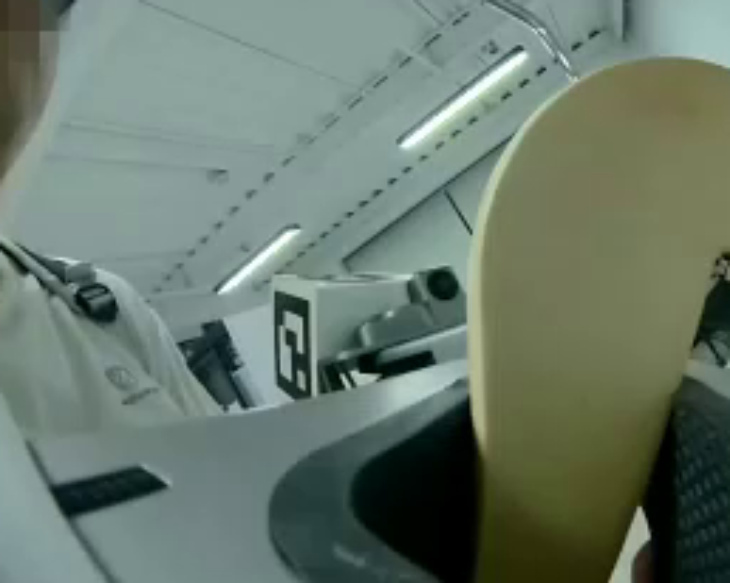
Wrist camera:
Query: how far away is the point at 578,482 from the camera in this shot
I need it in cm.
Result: Roughly 9 centimeters from the viewpoint.
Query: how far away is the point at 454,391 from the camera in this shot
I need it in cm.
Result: Roughly 10 centimeters from the viewpoint.
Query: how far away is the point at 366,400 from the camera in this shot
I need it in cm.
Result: Roughly 10 centimeters from the viewpoint.
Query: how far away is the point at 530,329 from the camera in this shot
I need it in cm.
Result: Roughly 8 centimeters from the viewpoint.
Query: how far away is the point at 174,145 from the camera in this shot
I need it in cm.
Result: Roughly 276 centimeters from the viewpoint.
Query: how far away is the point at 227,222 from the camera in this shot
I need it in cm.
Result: Roughly 427 centimeters from the viewpoint.
